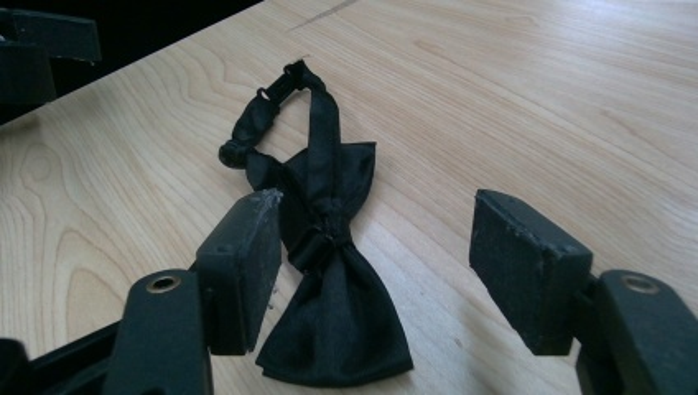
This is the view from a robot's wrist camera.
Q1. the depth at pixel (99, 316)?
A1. Maybe 13.8 cm.

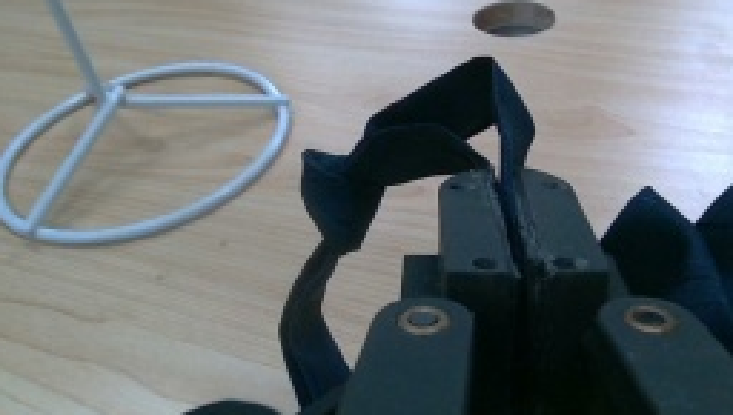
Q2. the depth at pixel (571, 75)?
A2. Maybe 30.3 cm.

